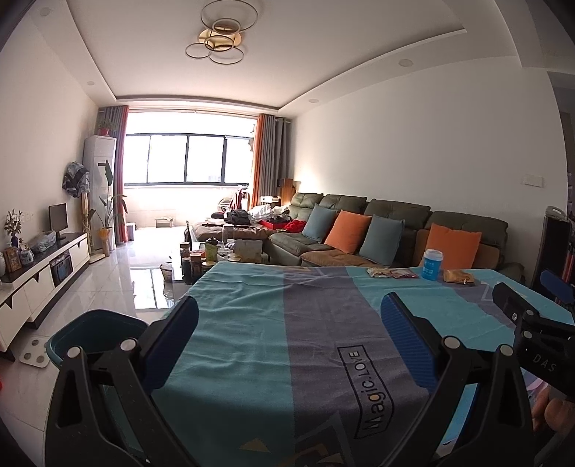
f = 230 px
The range from the camera to the blue paper cup at pixel (432, 265) is 0.52 m.
Given the tablecloth at pixel (287, 325) and the crumpled brown bag at pixel (458, 277), the farther one from the lens is the crumpled brown bag.
Looking through the camera, the spot at (261, 131) is about 3.88 m away.
